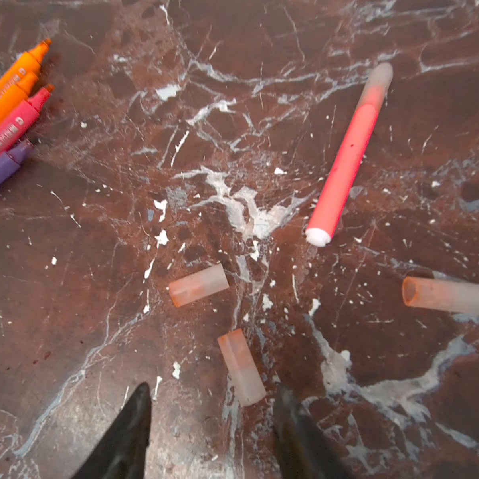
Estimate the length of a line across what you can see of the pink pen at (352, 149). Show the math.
Physical size ≈ 13.7 cm
Opposite edges: (313, 246), (388, 63)
Size in the image = sqrt((388 - 313)^2 + (246 - 63)^2) = 198 px
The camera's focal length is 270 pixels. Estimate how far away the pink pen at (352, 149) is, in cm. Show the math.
Distance from the camera = focal length * physical size / size in the image = 270 * 13.7 / 198 = 18.7 cm
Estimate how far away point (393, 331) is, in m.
0.153
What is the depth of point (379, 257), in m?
0.166
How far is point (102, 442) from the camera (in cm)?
6.8
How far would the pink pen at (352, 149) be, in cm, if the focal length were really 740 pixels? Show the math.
Distance from the camera = focal length * physical size / size in the image = 740 * 13.7 / 198 = 51.2 cm
